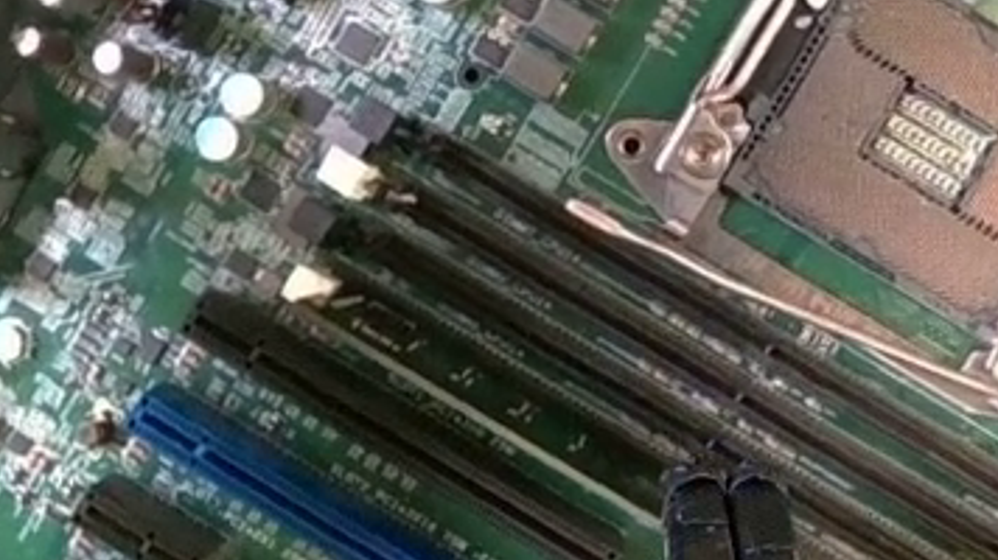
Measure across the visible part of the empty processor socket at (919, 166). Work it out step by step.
Actual size ≈ 4.8 cm
Opposite edges: (867, 258), (997, 29)
Size in the image = sqrt((997 - 867)^2 + (258 - 29)^2) = 263 px
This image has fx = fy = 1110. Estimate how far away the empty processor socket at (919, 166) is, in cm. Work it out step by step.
Distance from the camera = focal length * actual size / size in the image = 1110 * 4.8 / 263 = 20.3 cm
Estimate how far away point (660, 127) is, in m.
0.203
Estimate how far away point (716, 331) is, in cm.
20.0
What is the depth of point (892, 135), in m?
0.204
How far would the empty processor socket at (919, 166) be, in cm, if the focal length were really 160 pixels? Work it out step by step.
Distance from the camera = focal length * actual size / size in the image = 160 * 4.8 / 263 = 2.9 cm
